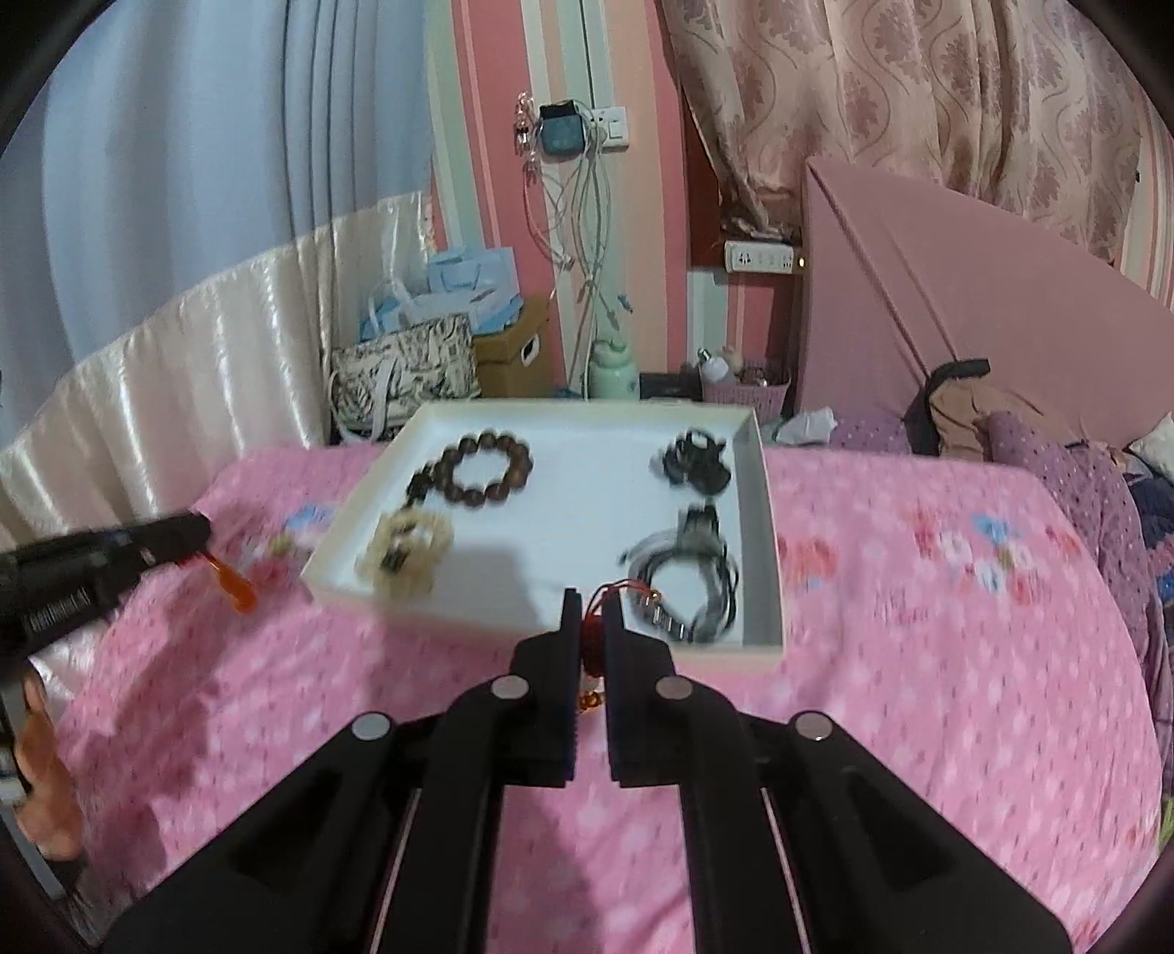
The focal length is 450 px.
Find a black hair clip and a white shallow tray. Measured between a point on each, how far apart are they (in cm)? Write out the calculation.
Black hair clip: pixel (690, 459), depth ≈ 34.9 cm
White shallow tray: pixel (596, 492), depth ≈ 37.4 cm
Offset in the image plane ≈ 7.8 cm
Depth offset = 37.4 − 34.9 = 2.5 cm
Straight-line distance = √(offset in the image plane² + depth offset²) = √(7.8² + 2.5²) = 8.2 cm
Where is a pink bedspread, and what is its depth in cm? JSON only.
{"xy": [960, 630], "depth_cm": 21.9}
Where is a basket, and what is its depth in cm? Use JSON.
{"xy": [768, 395], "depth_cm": 89.7}
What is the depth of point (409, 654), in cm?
27.1
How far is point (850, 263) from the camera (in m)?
0.69
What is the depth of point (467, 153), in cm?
76.1
